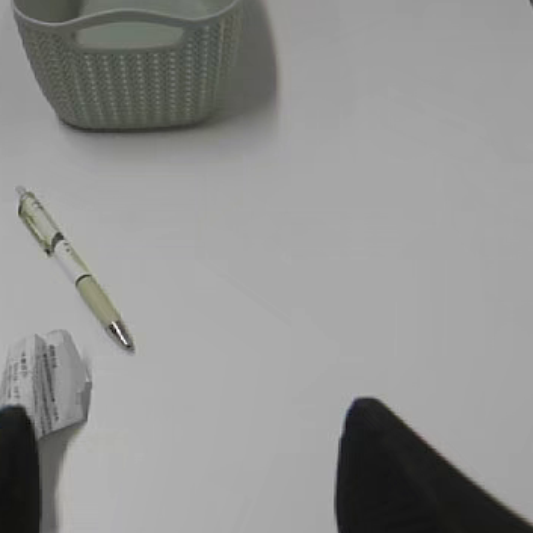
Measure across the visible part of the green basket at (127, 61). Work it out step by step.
Physical size ~ 13.3 cm
Edge pixels: (24, 50), (236, 50)
Size in pixels = 236 - 24 = 212 px
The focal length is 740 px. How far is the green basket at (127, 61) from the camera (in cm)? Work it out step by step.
Distance = focal length * physical size / size in pixels = 740 * 13.3 / 212 = 46.4 cm
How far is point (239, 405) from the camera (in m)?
0.382
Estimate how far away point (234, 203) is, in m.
0.471
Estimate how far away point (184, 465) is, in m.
0.362
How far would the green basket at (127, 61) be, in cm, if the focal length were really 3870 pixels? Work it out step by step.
Distance = focal length * physical size / size in pixels = 3870 * 13.3 / 212 = 242.8 cm
